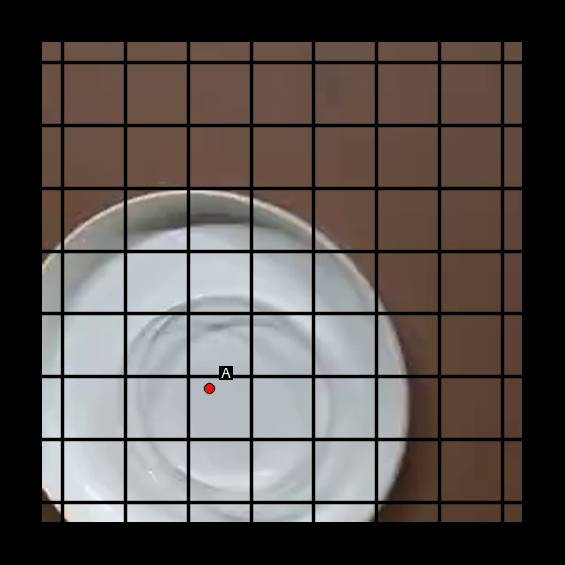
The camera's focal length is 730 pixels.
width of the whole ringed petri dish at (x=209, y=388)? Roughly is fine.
Looks like 10 centimetres.
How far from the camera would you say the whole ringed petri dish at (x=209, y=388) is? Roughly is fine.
The whole ringed petri dish at (x=209, y=388) sits about 34 centimetres away.
